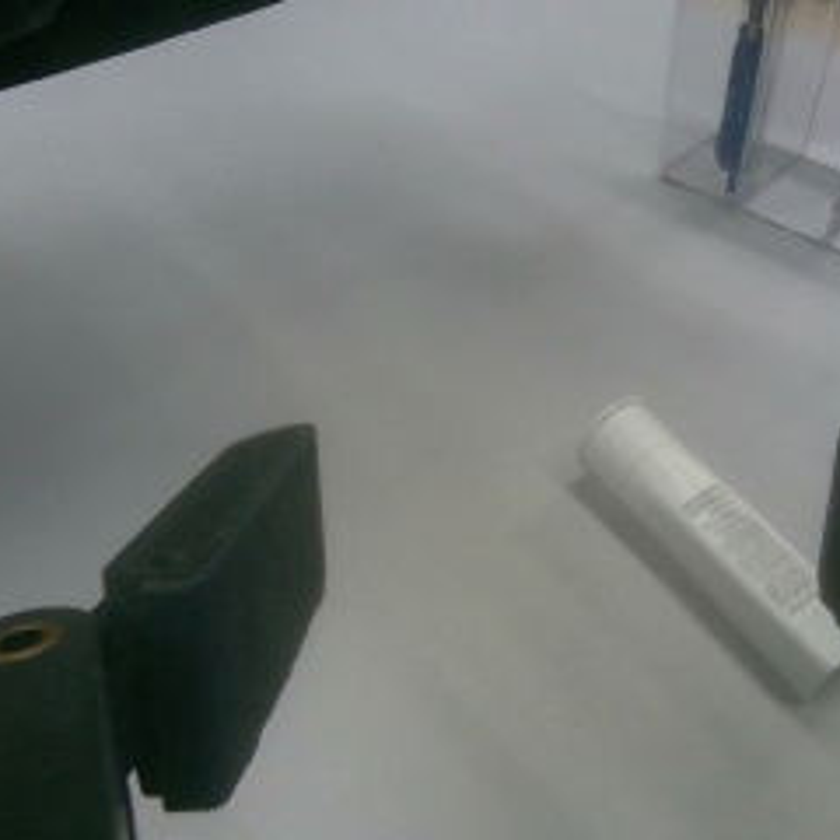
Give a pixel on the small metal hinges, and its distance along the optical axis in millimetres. I can't spot any small metal hinges.
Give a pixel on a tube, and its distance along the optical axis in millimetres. (x=715, y=540), 191 millimetres
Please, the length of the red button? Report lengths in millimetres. I'd need a view that shows the red button, and this one doesn't.
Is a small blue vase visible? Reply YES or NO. NO.
